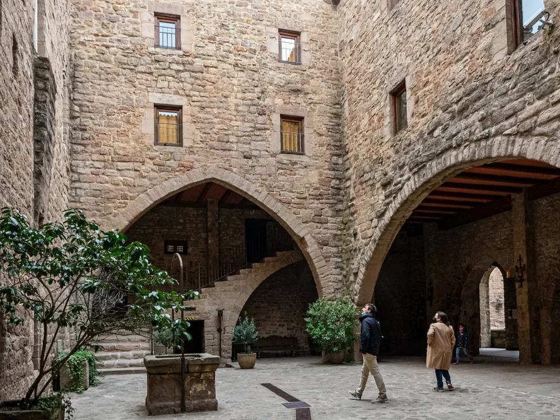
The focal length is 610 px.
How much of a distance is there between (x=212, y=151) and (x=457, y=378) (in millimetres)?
6240

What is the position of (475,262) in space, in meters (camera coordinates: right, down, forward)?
(4.56, 1.23, 14.20)

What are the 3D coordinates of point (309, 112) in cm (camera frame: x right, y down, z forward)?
(63, -209, 1304)

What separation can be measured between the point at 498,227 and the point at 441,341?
240 inches

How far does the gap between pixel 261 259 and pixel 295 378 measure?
16.1ft

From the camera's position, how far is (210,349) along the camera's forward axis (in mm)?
13944

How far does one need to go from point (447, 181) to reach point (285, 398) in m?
4.70

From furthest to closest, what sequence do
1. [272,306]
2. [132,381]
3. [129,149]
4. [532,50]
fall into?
[272,306] > [129,149] > [132,381] > [532,50]

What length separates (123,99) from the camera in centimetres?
1191

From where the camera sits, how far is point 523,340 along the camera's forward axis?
12.0 meters

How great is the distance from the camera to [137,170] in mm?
11830

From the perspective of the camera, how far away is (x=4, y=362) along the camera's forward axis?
573 centimetres

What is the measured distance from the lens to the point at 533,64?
23.4 feet

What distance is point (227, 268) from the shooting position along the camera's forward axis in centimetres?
1623

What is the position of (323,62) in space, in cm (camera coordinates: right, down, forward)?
(95, -323, 1331)

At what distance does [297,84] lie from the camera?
13031 millimetres

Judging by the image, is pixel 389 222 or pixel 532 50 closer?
pixel 532 50

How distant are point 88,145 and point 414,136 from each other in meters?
6.07

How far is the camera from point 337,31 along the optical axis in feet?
44.3

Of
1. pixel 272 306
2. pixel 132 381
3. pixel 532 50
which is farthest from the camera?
pixel 272 306

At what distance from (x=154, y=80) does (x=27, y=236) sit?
7.63 metres

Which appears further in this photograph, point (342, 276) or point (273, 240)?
point (273, 240)

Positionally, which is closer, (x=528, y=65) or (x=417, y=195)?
(x=528, y=65)
